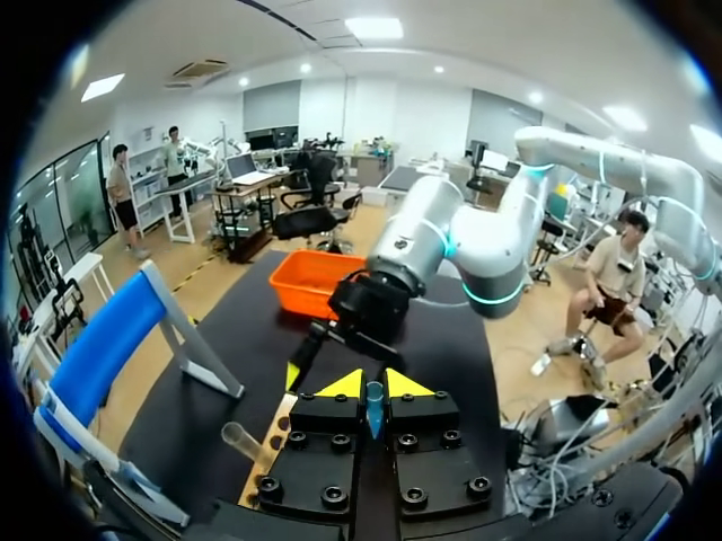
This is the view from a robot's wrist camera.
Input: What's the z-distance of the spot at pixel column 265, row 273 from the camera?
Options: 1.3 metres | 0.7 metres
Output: 0.7 metres
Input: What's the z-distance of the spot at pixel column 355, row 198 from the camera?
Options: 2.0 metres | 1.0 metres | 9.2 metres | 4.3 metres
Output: 2.0 metres
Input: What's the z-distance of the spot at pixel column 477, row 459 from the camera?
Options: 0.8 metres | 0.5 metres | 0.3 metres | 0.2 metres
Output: 0.3 metres
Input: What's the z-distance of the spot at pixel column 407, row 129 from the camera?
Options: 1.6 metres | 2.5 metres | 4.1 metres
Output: 4.1 metres
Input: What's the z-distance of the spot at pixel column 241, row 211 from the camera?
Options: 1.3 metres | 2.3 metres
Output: 2.3 metres
